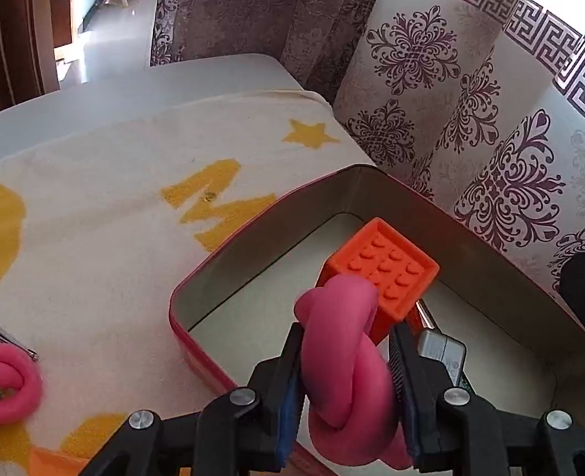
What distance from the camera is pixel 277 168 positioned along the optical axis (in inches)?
12.07

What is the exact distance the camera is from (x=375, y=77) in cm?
42.3

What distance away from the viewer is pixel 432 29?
0.355 metres

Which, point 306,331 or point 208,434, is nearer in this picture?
point 208,434

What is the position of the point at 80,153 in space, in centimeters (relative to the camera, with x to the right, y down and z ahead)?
(-21.6, -8.2, 28.6)

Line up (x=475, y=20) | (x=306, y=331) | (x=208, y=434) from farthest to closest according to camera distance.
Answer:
(x=475, y=20)
(x=306, y=331)
(x=208, y=434)

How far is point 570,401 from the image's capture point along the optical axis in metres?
0.166

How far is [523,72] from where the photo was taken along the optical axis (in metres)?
0.239

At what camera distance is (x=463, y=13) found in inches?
12.75

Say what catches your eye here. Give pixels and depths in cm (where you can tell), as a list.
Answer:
- orange studded block (385,275): 19.0 cm
- grey adapter (443,353)
- pink knotted foam roll (346,386): 8.6 cm
- patterned curtain (485,103): 29.4 cm
- nail clipper (0,333)
- red tin (235,236): 18.5 cm

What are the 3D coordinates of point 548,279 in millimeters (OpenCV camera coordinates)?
(268, 44, 285)

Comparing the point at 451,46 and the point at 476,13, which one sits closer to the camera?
the point at 476,13

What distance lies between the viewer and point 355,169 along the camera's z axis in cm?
24.0

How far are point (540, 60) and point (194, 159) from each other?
33.2 cm

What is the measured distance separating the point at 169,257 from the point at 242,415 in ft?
0.595

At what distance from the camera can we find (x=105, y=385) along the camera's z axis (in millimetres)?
174

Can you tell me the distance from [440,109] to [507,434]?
46.6 cm

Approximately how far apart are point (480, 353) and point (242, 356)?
0.173 m
